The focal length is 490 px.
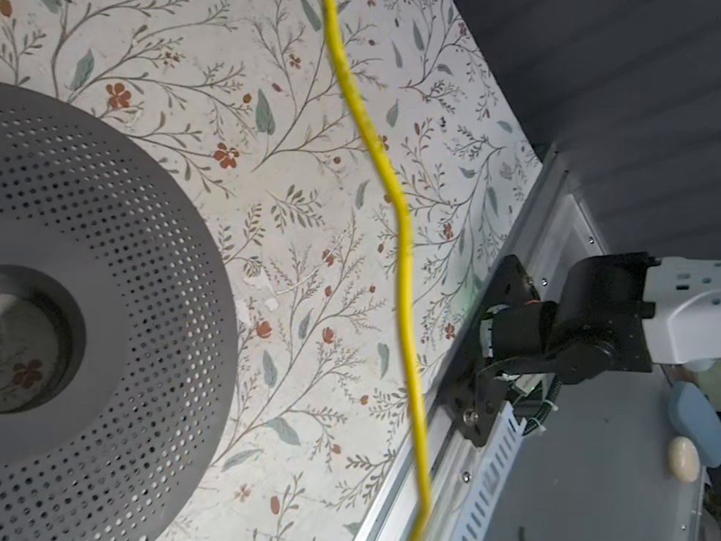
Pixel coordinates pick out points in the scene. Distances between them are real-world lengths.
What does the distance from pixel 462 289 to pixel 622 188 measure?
33.6cm

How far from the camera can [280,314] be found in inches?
13.67

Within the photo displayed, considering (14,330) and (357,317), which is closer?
(14,330)

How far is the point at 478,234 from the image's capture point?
1.744 feet

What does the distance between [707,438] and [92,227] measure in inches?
35.82

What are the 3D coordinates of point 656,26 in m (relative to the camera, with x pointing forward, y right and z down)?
(0.573, 0.309, -0.240)

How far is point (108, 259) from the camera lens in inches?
8.30

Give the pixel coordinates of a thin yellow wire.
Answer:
(403, 254)

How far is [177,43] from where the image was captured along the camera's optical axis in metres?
0.333

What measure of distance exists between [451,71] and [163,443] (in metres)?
0.474

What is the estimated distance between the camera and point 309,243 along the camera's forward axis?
1.239ft

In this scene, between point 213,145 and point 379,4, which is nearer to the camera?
point 213,145

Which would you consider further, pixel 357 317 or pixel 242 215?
pixel 357 317

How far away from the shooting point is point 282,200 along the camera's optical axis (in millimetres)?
368

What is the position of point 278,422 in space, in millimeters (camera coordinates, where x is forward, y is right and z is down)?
(329, -58, 98)

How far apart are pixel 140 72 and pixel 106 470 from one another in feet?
0.762

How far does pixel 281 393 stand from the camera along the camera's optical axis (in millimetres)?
336

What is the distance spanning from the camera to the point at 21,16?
26.7 cm
